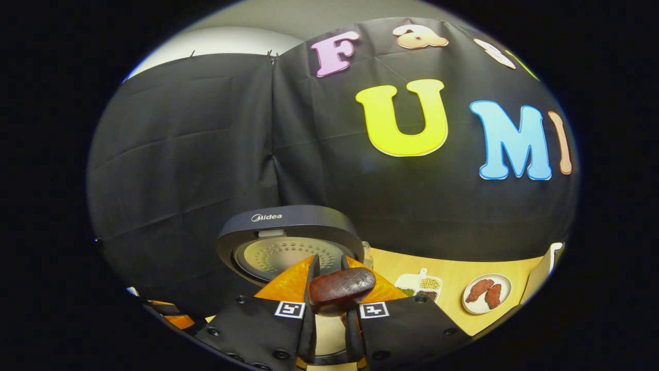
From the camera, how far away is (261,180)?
848 mm

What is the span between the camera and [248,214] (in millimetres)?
188

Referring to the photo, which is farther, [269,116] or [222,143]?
[269,116]

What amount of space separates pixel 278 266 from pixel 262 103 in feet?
3.222

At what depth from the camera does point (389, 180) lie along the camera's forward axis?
625mm

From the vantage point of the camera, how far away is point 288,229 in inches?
6.66

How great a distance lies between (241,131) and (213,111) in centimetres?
22.6

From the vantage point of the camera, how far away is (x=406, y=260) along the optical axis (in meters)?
0.566

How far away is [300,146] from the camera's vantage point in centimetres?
80.0

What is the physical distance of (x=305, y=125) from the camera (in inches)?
30.58

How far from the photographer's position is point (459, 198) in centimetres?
47.7

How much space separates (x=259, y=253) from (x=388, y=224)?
0.577 meters

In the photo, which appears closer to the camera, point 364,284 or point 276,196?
point 364,284

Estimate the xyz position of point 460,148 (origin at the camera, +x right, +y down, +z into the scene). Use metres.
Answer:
(0.457, -0.162, 0.433)

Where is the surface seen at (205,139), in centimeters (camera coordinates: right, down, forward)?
(-62.8, -28.1, 62.0)

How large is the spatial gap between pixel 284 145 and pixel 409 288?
92.0 cm

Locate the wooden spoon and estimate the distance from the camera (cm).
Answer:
(342, 289), 7.2 cm

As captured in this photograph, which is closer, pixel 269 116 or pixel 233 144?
pixel 233 144
